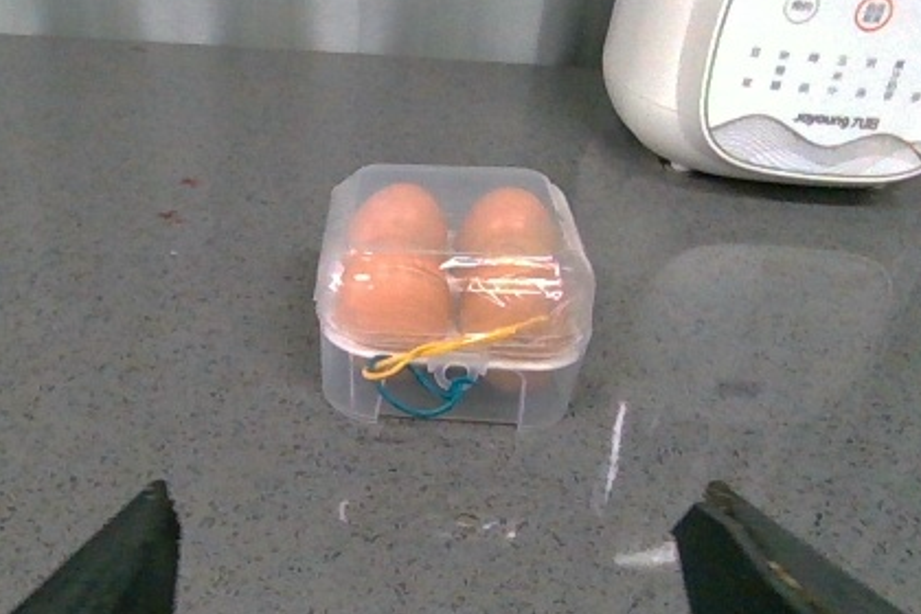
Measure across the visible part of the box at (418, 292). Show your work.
Physical size ≈ 9.9 cm
Edges: (316, 288), (592, 300)
Size in pixels = √((592 - 316)² + (300 - 288)²) = 276 px
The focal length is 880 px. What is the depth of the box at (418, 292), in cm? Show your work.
Distance from the camera = focal length · physical size / size in pixels = 880 · 9.9 / 276 = 31.6 cm
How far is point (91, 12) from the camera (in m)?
0.743
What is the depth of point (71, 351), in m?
0.355
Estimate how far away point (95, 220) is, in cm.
45.6
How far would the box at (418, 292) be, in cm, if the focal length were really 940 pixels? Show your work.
Distance from the camera = focal length · physical size / size in pixels = 940 · 9.9 / 276 = 33.7 cm
